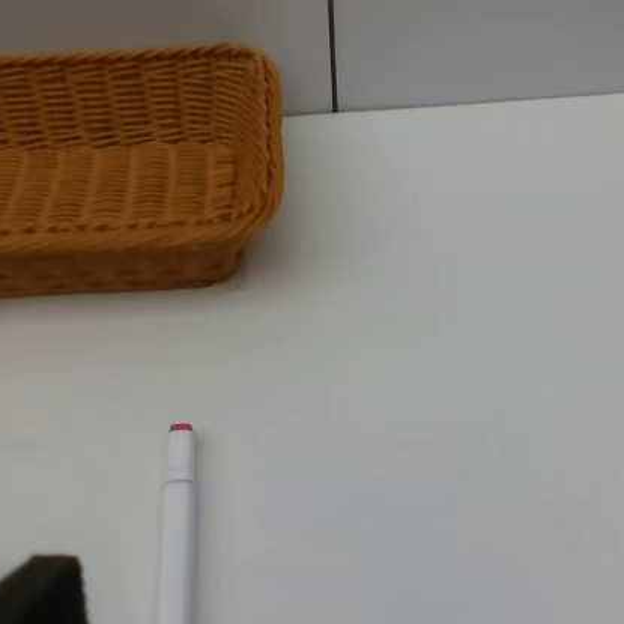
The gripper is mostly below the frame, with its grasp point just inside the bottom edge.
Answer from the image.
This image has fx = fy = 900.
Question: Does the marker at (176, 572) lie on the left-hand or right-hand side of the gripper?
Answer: Left

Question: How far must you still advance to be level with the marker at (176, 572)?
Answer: ~0.242 metres

